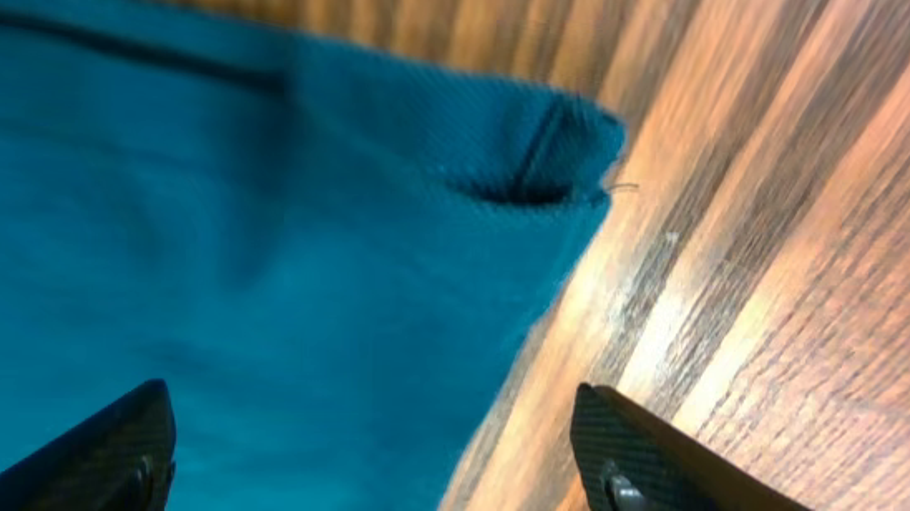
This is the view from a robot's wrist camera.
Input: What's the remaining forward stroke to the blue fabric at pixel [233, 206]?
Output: 2.2 cm
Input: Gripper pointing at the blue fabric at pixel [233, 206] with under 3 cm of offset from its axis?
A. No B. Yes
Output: A
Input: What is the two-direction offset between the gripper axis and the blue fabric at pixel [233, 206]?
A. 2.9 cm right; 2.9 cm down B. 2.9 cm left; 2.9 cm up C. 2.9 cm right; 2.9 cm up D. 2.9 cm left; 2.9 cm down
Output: B
